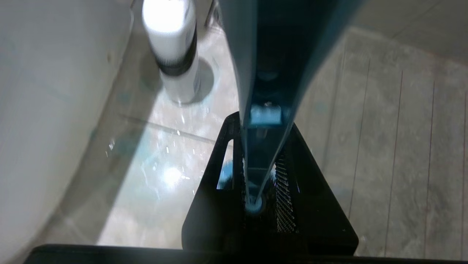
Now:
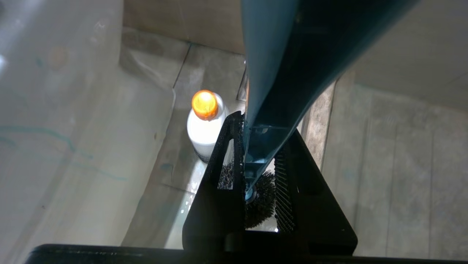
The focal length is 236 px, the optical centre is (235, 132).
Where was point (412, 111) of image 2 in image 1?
[385, 48]
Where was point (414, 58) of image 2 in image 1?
out of view
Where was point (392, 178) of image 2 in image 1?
[363, 111]
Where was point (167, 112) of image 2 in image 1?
[123, 34]
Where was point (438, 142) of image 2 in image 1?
[406, 79]
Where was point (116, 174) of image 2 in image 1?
[57, 88]
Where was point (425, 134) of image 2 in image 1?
[395, 71]
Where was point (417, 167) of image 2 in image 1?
[386, 101]
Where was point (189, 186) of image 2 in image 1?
[151, 117]
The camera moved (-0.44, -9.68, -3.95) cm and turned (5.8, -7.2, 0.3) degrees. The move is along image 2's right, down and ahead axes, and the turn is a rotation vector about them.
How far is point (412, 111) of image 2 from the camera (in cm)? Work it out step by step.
Same point in image 1: (385, 48)
Lens distortion: small
Corrected for the turn = (385, 48) rotated by (-5.8, 7.2, -0.3) degrees = (424, 67)
Shift in y = 67 − 111 = -44 px
Pixels from centre = 67 − 132 = -65 px
Depth = (focal length × move down − pixels from centre × move ahead) ÷ shift = (236 × (-9.68) − (-65) × (-3.95)) ÷ (-44) = (-2284.48 − 256.75) ÷ (-44) = -2541.23 ÷ (-44) = 57.8 cm
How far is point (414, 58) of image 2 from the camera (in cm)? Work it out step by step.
Same point in image 1: out of view, so can't triangulate
Depth by eye ≈ 47.5 cm
